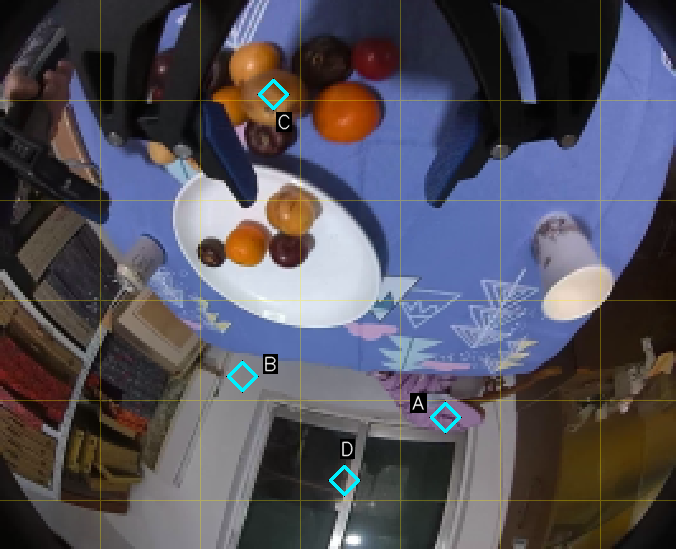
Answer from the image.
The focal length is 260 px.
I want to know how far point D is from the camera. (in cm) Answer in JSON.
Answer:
{"answer_cm": 102.7}
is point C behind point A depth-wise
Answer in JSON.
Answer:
{"answer": false}
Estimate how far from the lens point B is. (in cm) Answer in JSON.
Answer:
{"answer_cm": 138.4}
